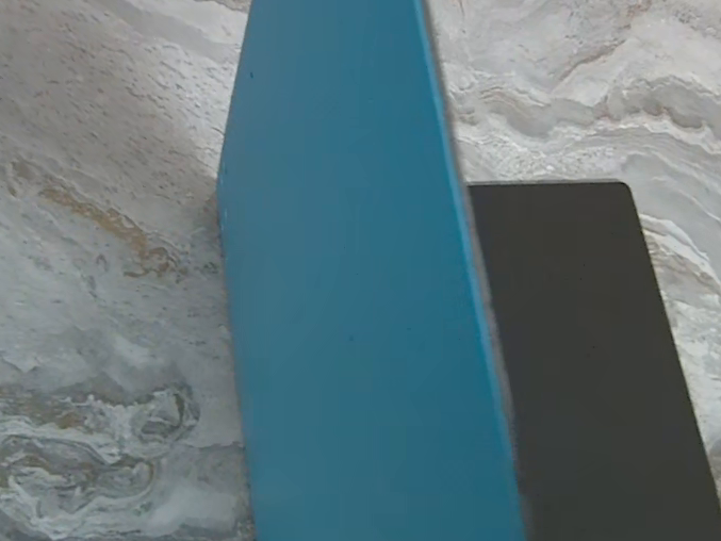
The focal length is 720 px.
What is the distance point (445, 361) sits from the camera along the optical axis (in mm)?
104

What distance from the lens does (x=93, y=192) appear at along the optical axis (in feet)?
1.00

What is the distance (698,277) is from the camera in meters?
0.45

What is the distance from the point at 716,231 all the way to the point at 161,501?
0.36m

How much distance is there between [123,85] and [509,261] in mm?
215

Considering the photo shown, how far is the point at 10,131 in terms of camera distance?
0.964 ft

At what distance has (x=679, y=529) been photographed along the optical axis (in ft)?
1.29

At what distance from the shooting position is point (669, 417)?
40.8 cm

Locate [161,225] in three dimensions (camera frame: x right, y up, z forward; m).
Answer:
(-0.092, 0.020, 0.314)

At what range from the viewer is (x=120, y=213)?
30.7 centimetres

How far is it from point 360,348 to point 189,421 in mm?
180

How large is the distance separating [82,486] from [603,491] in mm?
248

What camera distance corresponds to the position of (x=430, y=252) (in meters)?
0.11

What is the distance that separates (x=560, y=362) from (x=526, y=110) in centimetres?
13.7

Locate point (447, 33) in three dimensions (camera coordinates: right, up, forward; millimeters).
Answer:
(48, 130, 415)

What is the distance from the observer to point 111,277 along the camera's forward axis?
299mm

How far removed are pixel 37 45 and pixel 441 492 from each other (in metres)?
0.28

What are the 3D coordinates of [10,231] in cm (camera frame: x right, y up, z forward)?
(-14.8, 1.5, 28.5)
